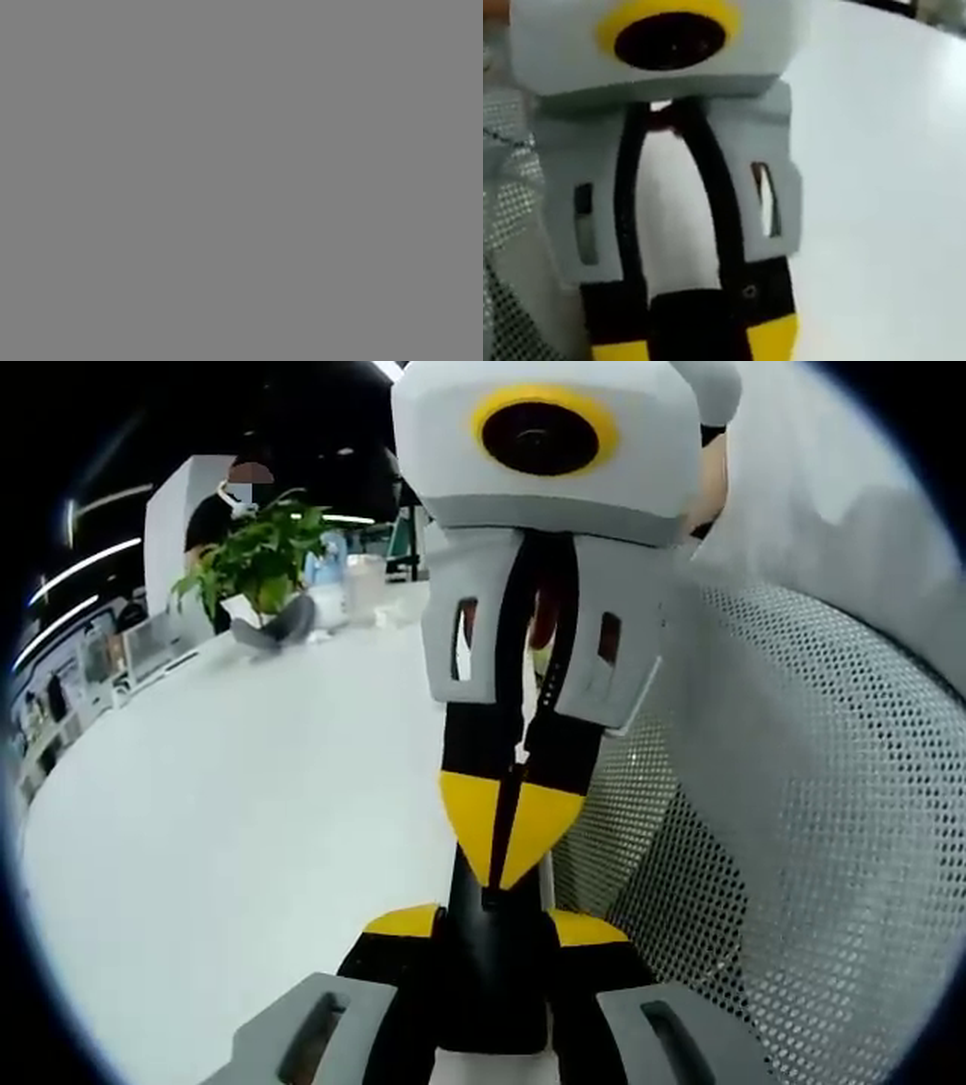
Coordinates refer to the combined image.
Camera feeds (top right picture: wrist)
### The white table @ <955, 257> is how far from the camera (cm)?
18.6

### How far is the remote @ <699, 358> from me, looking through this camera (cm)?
10.7

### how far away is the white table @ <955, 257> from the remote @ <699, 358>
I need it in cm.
19.1

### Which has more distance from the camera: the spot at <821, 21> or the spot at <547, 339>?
spot at <821, 21>

